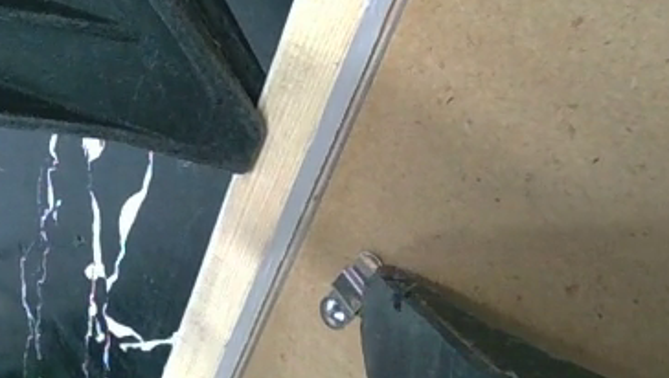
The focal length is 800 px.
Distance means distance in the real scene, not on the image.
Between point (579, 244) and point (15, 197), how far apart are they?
225mm

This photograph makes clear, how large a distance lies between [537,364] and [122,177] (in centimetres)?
16.1

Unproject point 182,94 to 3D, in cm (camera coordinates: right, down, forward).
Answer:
(-2.9, -1.8, 14.7)

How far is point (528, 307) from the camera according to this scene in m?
0.136

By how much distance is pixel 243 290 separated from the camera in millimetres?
175

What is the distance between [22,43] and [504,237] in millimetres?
92

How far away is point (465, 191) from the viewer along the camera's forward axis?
14.0 cm

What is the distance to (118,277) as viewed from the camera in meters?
0.247

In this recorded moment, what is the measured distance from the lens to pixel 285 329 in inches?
6.97

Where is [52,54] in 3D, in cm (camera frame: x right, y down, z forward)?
(-5.3, -2.5, 14.3)

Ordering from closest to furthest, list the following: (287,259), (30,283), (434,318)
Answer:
(434,318), (287,259), (30,283)

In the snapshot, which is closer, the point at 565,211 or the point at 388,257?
the point at 565,211

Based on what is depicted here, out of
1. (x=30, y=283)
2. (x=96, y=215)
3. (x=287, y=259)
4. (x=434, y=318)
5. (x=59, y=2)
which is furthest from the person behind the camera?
(x=30, y=283)

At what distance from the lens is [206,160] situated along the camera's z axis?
0.518ft

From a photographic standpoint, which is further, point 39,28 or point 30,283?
point 30,283

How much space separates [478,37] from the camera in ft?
0.436

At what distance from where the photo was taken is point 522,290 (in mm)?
136

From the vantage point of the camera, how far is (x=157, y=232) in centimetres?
22.6

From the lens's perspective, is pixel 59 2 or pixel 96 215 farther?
pixel 96 215

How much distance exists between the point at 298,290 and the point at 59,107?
6.3 cm

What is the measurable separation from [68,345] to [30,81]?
160 mm

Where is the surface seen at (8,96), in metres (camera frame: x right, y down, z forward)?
(-0.063, -0.018, 0.145)
